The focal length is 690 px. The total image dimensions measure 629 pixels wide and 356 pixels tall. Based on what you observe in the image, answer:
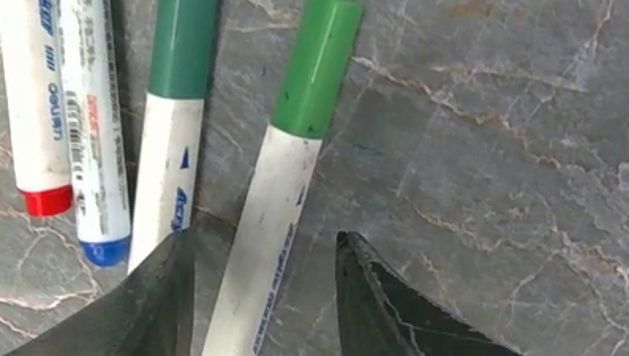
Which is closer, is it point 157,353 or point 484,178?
point 157,353

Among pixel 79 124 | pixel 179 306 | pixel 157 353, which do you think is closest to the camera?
pixel 157 353

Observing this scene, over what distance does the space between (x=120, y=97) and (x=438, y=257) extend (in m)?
0.08

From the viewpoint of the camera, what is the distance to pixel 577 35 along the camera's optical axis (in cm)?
15.8

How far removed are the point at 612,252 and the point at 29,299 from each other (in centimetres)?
14.2

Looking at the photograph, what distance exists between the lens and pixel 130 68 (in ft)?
0.49

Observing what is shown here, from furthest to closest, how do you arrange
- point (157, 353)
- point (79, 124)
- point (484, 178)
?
point (484, 178) → point (79, 124) → point (157, 353)

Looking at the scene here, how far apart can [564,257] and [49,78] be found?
12.7cm

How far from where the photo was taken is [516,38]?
0.514ft

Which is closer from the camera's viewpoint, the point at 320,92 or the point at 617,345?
the point at 320,92

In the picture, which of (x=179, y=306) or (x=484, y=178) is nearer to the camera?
(x=179, y=306)

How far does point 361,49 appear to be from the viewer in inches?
6.08

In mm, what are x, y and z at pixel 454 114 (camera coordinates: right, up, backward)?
(32, 15, -159)

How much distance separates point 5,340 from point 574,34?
6.00 inches

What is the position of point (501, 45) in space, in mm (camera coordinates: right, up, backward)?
(42, 30, -157)

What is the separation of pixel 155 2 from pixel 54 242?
0.06 metres

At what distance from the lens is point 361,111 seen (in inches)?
6.20

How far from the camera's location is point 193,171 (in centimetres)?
15.4

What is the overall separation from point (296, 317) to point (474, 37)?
78 mm

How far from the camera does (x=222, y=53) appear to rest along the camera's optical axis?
0.15m

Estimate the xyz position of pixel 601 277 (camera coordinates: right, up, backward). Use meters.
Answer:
(0.070, -0.024, -0.171)

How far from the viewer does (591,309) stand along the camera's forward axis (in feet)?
0.57

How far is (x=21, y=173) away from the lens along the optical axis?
14.4 centimetres
